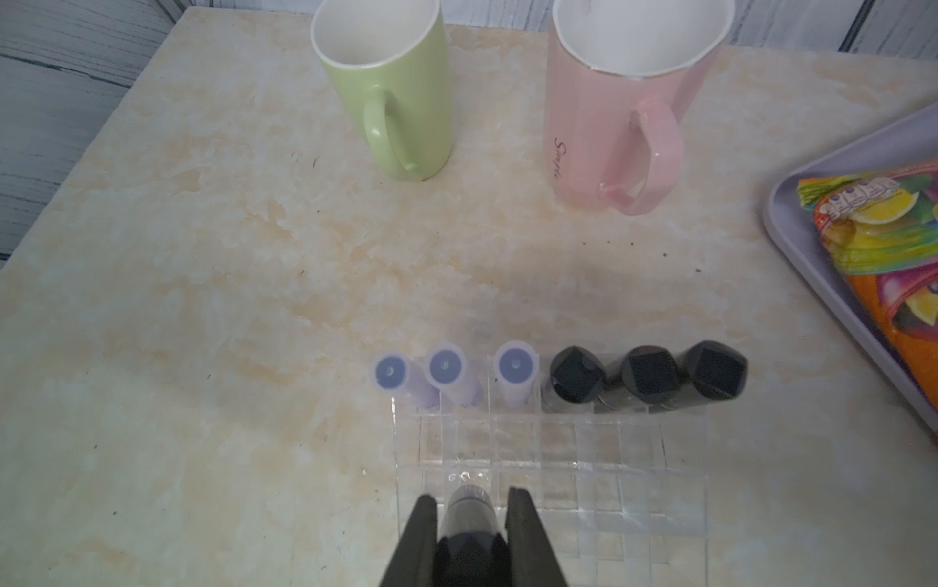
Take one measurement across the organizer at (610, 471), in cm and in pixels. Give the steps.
True span ≈ 18.8 cm
Edges: (395, 471), (706, 471)
Span in the image = 706 - 395 = 311 px
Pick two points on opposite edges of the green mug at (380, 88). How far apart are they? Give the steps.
True span ≈ 7.2 cm
Edges: (337, 93), (450, 82)
Span in the image = sqrt((450 - 337)^2 + (93 - 82)^2) = 114 px
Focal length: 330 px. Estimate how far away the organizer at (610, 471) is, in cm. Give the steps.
Distance from the camera = focal length * true span / span in the image = 330 * 18.8 / 311 = 19.9 cm
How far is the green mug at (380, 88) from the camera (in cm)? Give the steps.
Distance from the camera = focal length * true span / span in the image = 330 * 7.2 / 114 = 20.8 cm
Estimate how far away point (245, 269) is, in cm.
28.0
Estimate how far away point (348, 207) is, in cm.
28.4
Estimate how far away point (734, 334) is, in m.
0.211
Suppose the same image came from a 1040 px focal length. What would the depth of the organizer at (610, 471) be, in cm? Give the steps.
Distance from the camera = focal length * true span / span in the image = 1040 * 18.8 / 311 = 62.9 cm
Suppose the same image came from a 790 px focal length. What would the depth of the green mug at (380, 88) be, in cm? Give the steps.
Distance from the camera = focal length * true span / span in the image = 790 * 7.2 / 114 = 49.9 cm
